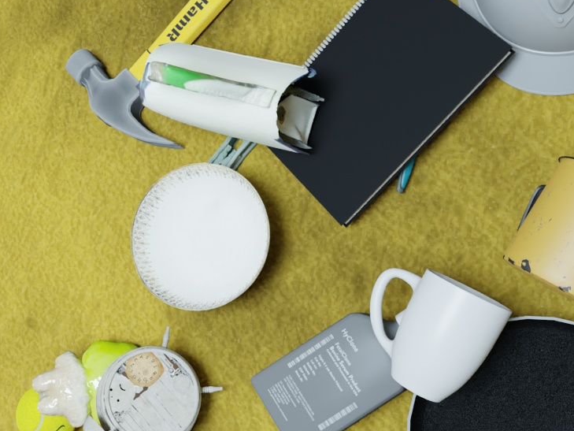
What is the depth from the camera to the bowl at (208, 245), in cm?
71.6
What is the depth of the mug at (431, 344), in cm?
58.5
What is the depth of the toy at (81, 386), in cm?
74.3
